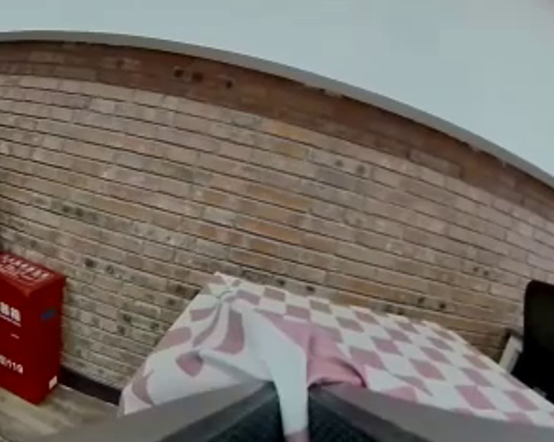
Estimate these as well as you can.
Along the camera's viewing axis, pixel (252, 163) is 102 centimeters out.
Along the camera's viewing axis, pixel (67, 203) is 102 centimeters out.
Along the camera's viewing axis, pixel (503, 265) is 107 centimeters out.
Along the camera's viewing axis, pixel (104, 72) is 100 centimeters out.
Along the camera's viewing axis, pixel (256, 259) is 104 centimeters out.
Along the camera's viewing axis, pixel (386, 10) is 86 centimeters out.
